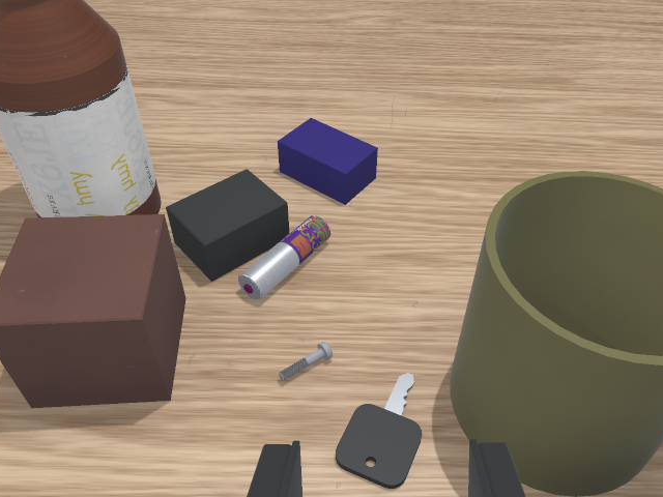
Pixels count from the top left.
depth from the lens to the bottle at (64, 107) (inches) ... 10
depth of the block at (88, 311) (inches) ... 8
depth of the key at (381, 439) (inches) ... 9
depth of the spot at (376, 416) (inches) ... 9
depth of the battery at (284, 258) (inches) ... 11
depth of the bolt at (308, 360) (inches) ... 10
